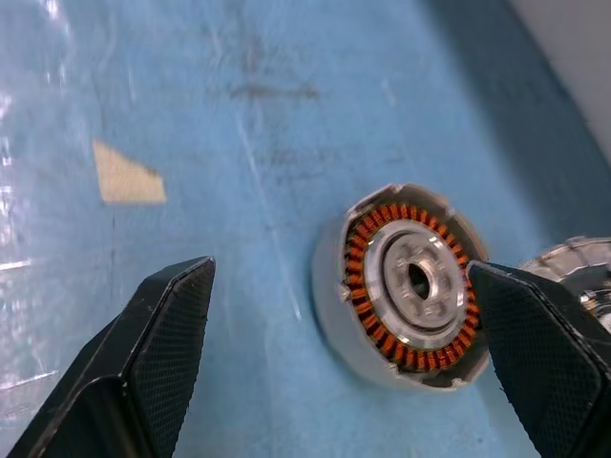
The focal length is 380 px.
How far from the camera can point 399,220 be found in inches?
7.03

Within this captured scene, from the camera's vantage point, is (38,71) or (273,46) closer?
(38,71)

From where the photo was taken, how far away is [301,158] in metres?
0.211

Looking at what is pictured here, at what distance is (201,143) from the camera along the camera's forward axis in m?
0.188

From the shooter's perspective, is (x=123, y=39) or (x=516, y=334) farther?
(x=123, y=39)

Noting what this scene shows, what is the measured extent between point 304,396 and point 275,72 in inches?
7.06

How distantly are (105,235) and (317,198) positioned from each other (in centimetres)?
10.5

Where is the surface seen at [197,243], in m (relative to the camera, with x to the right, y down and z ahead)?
(-0.046, 0.006, 0.167)

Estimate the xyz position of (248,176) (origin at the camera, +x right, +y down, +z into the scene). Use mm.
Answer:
(-26, -28, 192)

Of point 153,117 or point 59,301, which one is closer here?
point 59,301

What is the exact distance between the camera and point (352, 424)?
166 millimetres

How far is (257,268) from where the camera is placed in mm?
174

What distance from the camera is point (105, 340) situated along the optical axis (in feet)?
0.211

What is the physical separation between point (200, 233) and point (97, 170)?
0.165 ft

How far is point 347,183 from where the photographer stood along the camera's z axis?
21.9 cm

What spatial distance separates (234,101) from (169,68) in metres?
0.037

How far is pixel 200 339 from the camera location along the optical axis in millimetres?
92
